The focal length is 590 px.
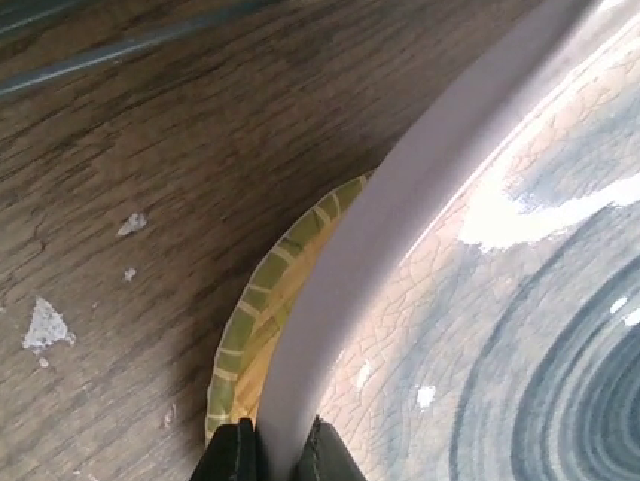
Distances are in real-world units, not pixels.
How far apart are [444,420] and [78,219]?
127mm

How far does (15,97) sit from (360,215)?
13.0cm

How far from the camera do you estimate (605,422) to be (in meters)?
0.13

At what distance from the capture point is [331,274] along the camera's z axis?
0.280 ft

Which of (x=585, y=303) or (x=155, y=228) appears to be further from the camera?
(x=155, y=228)

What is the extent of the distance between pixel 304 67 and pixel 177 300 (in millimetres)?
95

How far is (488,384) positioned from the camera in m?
0.11

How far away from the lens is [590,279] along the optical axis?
114 millimetres

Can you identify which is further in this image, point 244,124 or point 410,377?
point 244,124

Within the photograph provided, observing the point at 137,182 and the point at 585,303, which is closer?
the point at 585,303

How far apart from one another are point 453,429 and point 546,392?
0.02m

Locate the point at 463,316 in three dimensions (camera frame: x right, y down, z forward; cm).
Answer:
(2.5, 1.3, 10.4)

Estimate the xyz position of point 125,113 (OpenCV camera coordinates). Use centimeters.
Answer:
(-6.2, -4.0, 18.2)

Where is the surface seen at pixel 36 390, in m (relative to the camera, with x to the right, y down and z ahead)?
(-0.091, 0.048, 0.179)

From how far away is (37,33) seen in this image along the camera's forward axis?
166 mm

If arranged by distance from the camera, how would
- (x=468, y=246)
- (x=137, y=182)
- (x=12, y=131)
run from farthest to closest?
(x=137, y=182)
(x=12, y=131)
(x=468, y=246)

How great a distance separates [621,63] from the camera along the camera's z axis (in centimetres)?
9.8

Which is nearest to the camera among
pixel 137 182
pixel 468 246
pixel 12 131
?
pixel 468 246

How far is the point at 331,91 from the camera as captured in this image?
219 millimetres

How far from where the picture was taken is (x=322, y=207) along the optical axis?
197 mm

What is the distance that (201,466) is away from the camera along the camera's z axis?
7.2 cm

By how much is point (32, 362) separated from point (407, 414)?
0.13m
